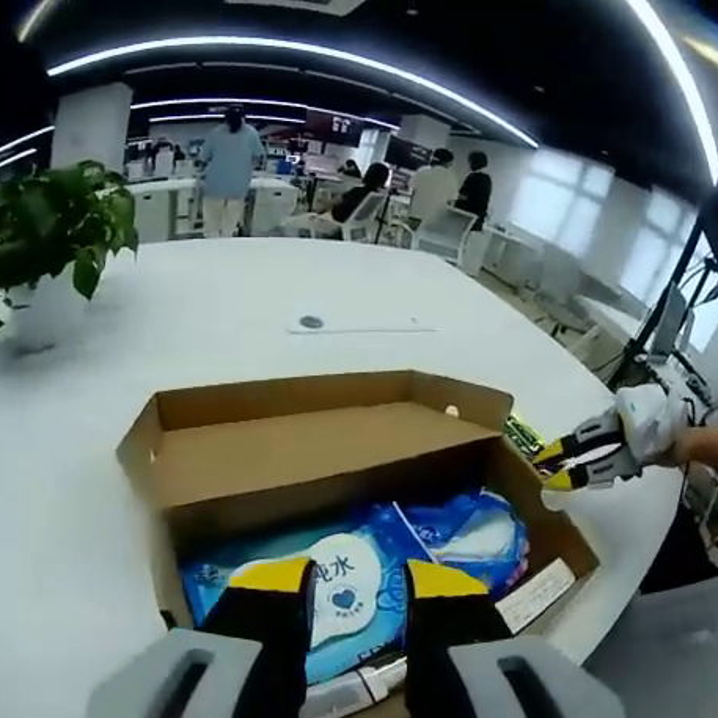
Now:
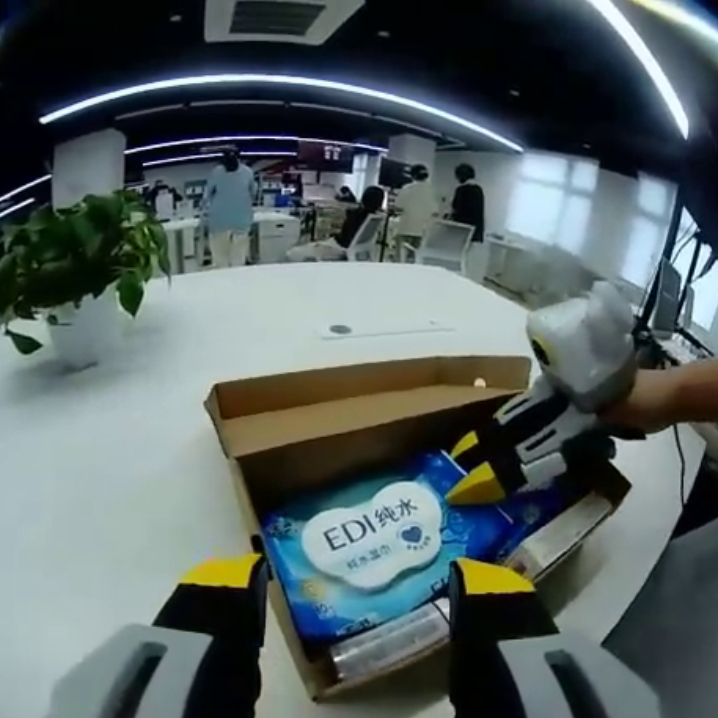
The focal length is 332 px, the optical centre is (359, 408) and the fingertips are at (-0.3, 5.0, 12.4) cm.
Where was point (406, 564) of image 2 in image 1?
[332, 632]
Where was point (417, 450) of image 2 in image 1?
[365, 497]
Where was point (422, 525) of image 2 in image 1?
[357, 589]
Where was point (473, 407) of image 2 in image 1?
[436, 454]
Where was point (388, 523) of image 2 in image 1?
[319, 583]
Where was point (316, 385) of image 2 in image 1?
[271, 397]
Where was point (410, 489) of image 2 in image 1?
[350, 544]
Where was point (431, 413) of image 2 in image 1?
[381, 463]
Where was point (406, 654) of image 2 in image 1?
out of view
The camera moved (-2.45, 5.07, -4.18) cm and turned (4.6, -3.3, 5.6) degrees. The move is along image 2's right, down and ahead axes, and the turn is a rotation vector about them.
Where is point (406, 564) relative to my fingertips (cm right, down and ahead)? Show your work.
In image 1: (332, 632)
Lens distortion: too large to triangulate
Estimated depth ≈ 21.1 cm
Right of the camera ≈ 3.2 cm
Down from the camera ≈ 10.8 cm
Offset = (right, down, depth) − fingertips = (3.2, 10.8, 21.1) − (-0.3, 5.0, 12.4) = (3.5, 5.8, 8.7) cm
If I closed now, would that point be between the fingertips? no
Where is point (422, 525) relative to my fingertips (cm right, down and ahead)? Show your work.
In image 1: (357, 589)
Lens distortion: too large to triangulate
Estimated depth ≈ 23.5 cm
Right of the camera ≈ 4.7 cm
Down from the camera ≈ 8.7 cm
Offset = (right, down, depth) − fingertips = (4.7, 8.7, 23.5) − (-0.3, 5.0, 12.4) = (5.0, 3.7, 11.1) cm
If I closed now, would that point be between the fingertips? no
